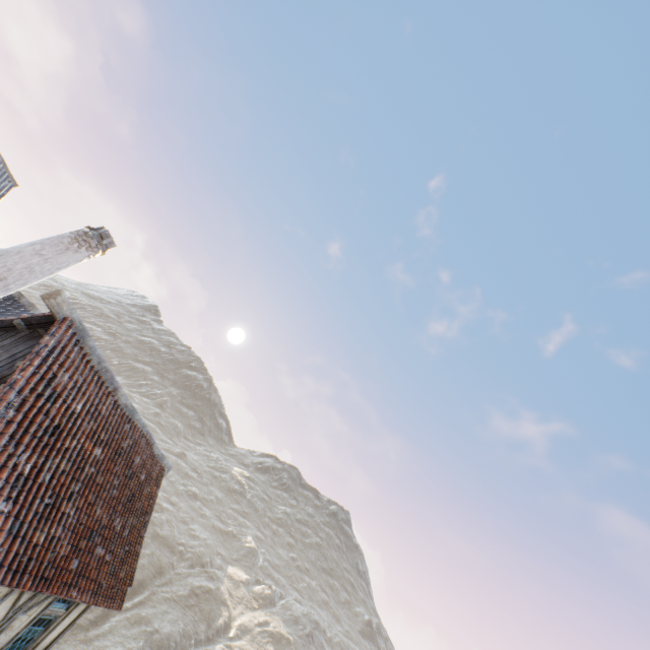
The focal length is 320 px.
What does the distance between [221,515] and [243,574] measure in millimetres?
14026

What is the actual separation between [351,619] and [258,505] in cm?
3005

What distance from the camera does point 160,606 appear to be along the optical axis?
30297 mm

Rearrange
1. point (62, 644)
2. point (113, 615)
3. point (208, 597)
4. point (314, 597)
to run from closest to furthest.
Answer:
point (62, 644) < point (113, 615) < point (208, 597) < point (314, 597)

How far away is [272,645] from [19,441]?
157 ft

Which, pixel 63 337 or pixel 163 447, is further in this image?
pixel 163 447

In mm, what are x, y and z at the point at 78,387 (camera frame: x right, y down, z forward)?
(-5106, 1295, 6738)

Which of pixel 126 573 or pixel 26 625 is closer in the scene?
pixel 26 625

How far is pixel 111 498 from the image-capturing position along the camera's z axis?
8.09 meters

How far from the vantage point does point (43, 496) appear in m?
5.86

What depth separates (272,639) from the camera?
126 ft

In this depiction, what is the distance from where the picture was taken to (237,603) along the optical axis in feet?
133

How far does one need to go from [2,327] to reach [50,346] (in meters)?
1.12

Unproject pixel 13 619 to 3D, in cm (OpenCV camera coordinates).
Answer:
(-593, 560, 620)

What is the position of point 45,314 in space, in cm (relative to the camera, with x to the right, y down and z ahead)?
(-529, -20, 614)

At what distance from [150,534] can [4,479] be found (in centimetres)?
4185

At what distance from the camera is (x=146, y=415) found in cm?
7544

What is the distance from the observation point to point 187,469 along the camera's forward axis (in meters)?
64.5

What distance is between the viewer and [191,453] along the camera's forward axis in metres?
76.6

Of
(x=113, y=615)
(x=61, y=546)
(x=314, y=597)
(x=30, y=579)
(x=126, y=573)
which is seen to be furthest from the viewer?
(x=314, y=597)

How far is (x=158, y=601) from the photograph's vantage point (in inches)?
1206

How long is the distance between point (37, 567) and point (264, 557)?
63.8 meters

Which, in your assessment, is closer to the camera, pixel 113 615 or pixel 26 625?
pixel 26 625
